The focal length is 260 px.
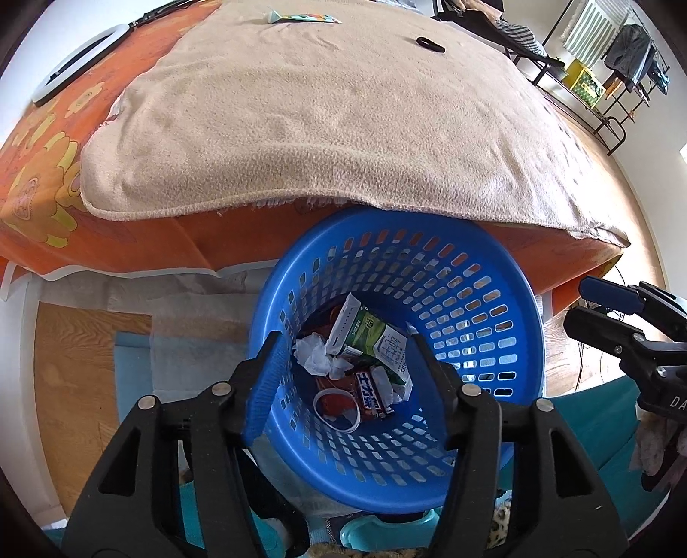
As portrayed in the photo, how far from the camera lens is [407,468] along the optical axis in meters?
0.187

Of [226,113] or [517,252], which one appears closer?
[226,113]

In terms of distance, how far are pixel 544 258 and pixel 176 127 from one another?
405 millimetres

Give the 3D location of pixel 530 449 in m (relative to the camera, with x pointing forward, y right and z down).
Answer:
(0.045, 0.049, 0.047)

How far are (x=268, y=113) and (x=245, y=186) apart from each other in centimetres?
5.9

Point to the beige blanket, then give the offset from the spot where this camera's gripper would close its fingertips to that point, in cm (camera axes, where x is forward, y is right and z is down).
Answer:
[326,128], offset (1.7, -1.1, -12.3)

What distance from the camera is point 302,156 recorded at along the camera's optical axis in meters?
0.129

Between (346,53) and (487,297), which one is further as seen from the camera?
(487,297)

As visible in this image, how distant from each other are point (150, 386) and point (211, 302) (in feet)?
0.609

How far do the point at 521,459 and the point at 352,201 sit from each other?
5.26 inches

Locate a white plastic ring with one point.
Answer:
(337, 409)

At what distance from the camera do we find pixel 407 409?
32.8 cm

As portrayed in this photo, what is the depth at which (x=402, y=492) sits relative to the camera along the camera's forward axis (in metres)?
0.139

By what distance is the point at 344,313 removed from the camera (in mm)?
346

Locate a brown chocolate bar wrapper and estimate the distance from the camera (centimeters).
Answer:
(371, 395), 30.7 centimeters

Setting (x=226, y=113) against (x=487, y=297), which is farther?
(x=487, y=297)

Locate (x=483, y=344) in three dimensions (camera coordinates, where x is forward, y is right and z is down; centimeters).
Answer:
(26.0, 15.6, 8.2)

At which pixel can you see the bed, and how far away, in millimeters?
(180, 240), 196 millimeters

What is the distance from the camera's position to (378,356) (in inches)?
12.76

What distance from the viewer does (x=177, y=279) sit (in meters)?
0.373

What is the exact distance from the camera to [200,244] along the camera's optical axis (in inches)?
8.23

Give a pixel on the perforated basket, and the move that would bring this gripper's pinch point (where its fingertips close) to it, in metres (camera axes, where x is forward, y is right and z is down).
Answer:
(506, 309), offset (0.095, 0.161, 0.003)
